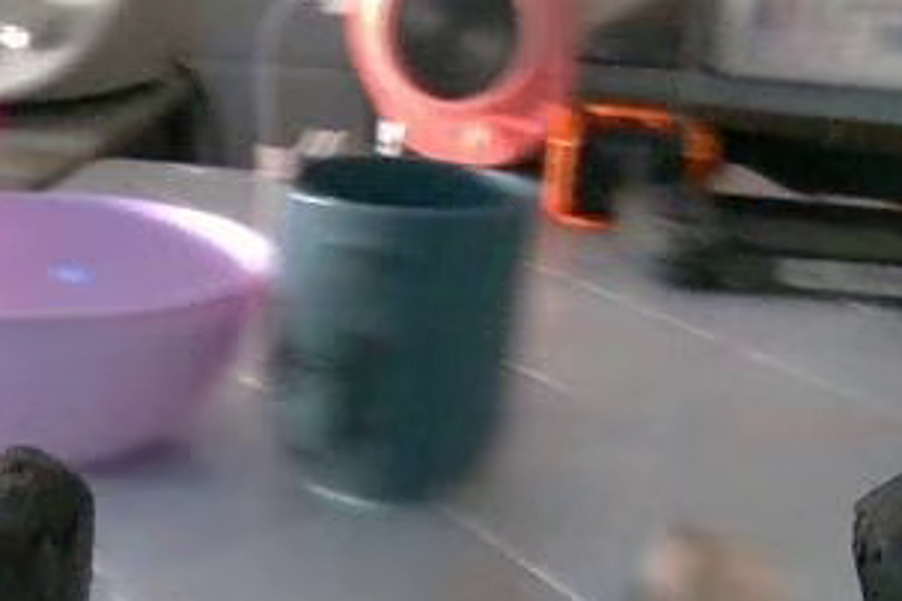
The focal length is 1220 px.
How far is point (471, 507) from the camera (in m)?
0.372
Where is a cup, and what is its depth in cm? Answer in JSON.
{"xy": [397, 278], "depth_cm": 32.4}
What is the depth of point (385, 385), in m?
0.338
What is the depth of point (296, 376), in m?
0.344
